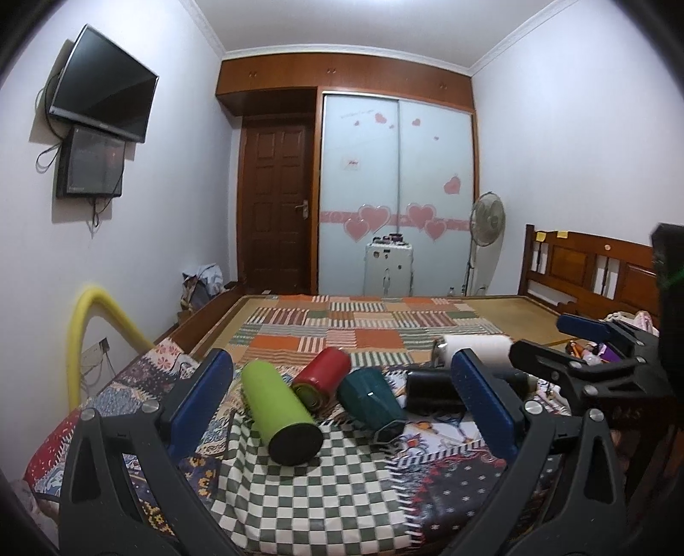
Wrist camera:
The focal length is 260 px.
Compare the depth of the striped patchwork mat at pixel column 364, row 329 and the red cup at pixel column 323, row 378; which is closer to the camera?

The red cup

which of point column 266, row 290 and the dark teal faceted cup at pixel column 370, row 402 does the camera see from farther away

Point column 266, row 290

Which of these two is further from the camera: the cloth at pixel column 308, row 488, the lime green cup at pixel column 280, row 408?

The lime green cup

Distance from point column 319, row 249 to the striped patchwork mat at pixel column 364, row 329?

~1.32 m

